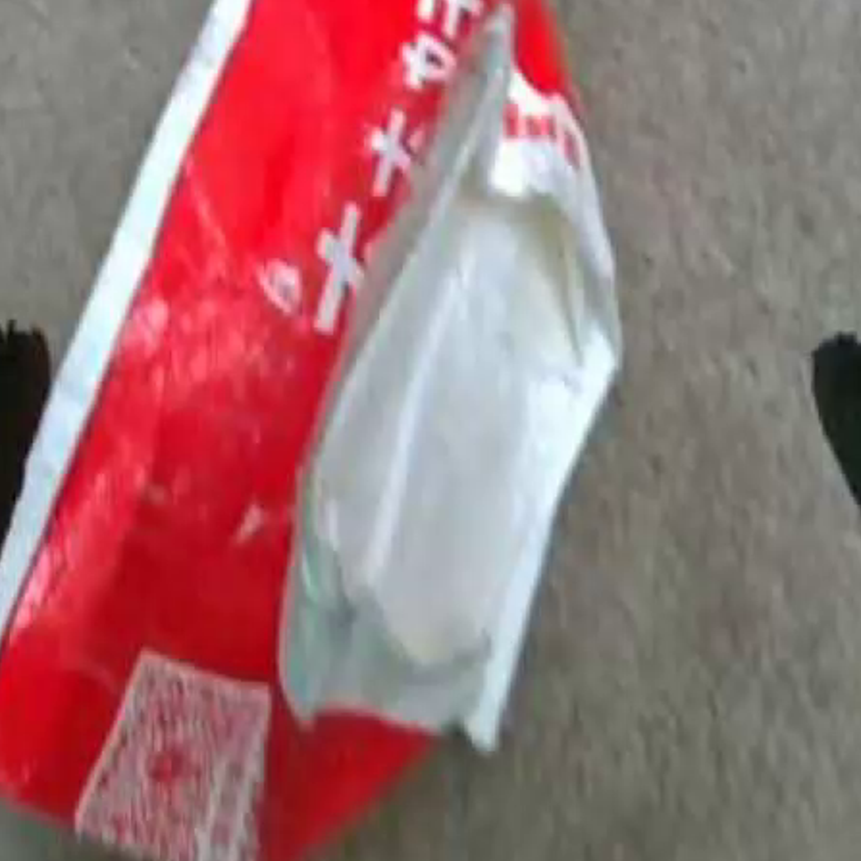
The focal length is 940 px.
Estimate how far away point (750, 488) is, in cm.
19.8
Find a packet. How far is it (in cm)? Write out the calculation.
Location: (239, 443)
Edge pixels: (90, 297), (576, 465)
Apparent span = √((576 - 90)² + (465 - 297)²) = 514 px
Real span ≈ 9.9 cm
Depth = focal length · real span / apparent span = 940 · 9.9 / 514 = 18.1 cm
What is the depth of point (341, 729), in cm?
15.8
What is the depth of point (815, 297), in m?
0.21
